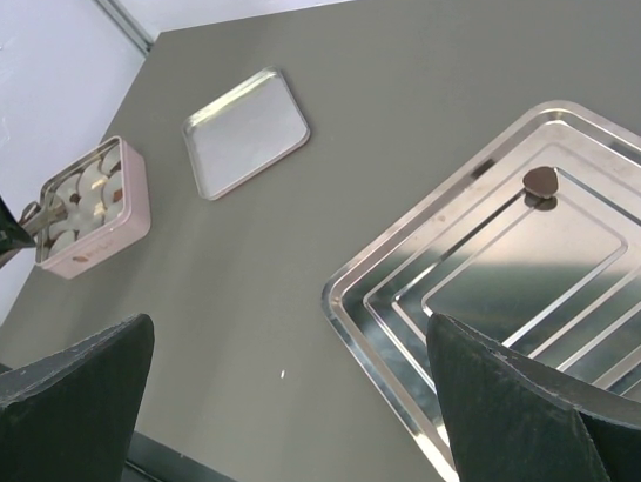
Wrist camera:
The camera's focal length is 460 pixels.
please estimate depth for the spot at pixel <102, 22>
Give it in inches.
36 in, roughly.
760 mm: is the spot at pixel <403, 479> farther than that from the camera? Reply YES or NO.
NO.
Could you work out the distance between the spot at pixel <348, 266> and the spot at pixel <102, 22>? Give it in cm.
Roughly 76 cm.
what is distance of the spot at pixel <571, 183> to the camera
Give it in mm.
Around 470 mm.
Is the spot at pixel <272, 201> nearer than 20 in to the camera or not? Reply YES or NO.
NO.
